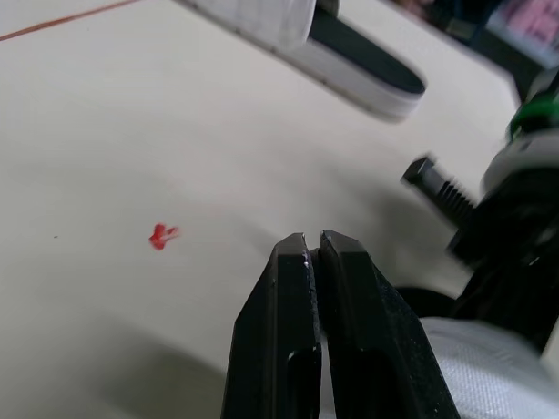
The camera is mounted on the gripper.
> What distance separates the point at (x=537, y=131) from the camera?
15.9 centimetres
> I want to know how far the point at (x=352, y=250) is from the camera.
7.7 centimetres
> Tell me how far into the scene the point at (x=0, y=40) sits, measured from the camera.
18.1 centimetres
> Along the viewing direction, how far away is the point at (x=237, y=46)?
28.5 centimetres
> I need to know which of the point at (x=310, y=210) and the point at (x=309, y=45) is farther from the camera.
the point at (x=309, y=45)
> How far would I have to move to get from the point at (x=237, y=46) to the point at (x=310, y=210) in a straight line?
16.7 centimetres
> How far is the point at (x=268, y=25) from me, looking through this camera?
28.7 centimetres
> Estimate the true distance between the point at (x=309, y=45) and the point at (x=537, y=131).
18.8 centimetres
